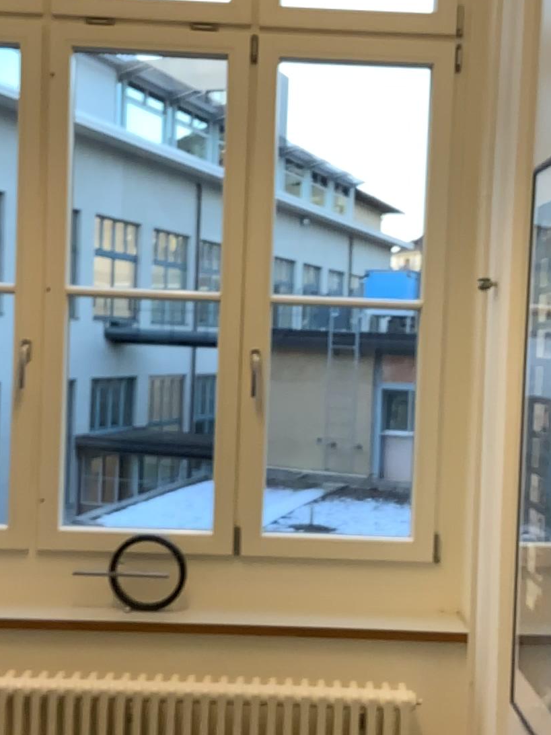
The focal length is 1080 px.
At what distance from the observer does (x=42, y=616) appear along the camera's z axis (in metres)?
3.19

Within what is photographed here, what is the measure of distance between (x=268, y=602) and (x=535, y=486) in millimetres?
1126

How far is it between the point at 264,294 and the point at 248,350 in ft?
0.57

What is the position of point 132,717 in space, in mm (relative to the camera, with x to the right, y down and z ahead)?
(-395, 969, 3004)

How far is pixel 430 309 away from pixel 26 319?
1227 millimetres

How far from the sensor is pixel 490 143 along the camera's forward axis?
302 cm

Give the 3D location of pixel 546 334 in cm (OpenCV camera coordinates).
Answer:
(59, -7, 236)

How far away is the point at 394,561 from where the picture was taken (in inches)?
131

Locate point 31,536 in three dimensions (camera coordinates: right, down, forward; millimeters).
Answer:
(-741, 514, 3307)

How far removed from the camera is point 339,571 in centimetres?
332

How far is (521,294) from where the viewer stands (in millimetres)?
2593

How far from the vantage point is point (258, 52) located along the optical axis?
3.27m

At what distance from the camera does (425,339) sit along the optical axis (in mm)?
3327

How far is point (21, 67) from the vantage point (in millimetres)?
3286

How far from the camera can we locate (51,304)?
3319 millimetres
